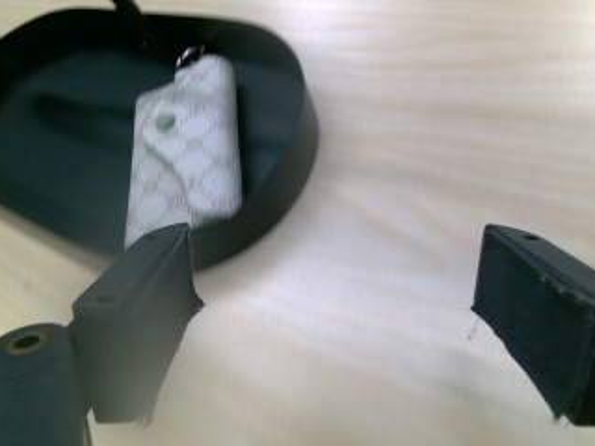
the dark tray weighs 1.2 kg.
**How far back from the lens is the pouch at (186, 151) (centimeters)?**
20.2

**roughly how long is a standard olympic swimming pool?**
it's 50 metres long.

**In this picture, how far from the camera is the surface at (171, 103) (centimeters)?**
21.8

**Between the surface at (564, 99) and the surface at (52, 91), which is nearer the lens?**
surface at (564, 99)

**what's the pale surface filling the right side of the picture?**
a light wood-grain tabletop

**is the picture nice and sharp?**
no, it's fairly blurry and soft all over.

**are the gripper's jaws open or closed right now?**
they're open, with a wide gap between them.

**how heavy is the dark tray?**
1.2 kg

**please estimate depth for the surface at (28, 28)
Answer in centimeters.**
31.0

